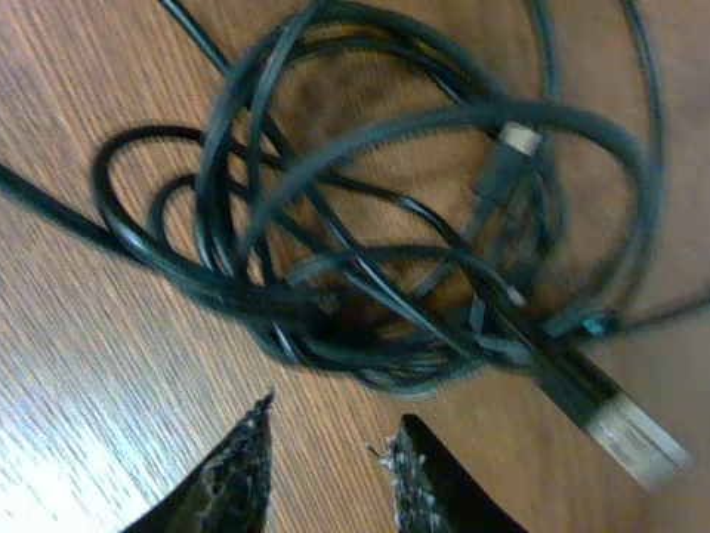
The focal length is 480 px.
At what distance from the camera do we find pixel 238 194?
12.5 centimetres

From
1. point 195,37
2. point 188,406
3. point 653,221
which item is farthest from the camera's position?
point 653,221

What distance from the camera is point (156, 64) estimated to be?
116 millimetres

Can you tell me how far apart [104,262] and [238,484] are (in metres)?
0.084

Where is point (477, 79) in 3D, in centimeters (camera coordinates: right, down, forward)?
(3.5, -5.3, 13.8)

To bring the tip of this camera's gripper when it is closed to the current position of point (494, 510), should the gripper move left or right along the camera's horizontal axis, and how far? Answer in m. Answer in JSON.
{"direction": "right", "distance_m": 0.021}

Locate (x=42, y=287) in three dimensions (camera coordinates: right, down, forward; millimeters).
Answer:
(-82, 6, 122)

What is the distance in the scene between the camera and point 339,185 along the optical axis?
5.41 inches

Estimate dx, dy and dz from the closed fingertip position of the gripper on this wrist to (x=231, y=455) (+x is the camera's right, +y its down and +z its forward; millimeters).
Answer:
(-16, -5, -22)

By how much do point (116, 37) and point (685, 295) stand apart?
0.221 m

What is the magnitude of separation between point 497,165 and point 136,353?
0.394 ft

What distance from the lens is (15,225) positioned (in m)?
0.117

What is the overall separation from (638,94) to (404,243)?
10.0cm

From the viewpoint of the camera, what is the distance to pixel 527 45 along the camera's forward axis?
14.6 centimetres

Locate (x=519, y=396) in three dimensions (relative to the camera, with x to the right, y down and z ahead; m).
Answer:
(0.063, 0.050, 0.185)

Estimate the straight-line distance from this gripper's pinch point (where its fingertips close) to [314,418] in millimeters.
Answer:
67

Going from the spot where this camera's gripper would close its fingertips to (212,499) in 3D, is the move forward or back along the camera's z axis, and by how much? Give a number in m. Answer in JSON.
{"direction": "back", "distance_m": 0.034}

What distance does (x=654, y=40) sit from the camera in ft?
0.525

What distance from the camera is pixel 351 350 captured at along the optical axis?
0.139 metres

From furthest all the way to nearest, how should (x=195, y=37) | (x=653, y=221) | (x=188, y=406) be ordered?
(x=653, y=221)
(x=188, y=406)
(x=195, y=37)

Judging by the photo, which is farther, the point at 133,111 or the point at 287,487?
the point at 287,487

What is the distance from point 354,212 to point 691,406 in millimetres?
189

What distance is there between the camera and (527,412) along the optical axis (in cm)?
18.9

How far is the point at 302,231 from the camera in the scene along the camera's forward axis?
0.134 metres

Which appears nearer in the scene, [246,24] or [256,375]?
[246,24]

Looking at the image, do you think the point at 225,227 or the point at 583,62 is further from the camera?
the point at 583,62

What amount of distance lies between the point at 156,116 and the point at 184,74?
1.3 centimetres
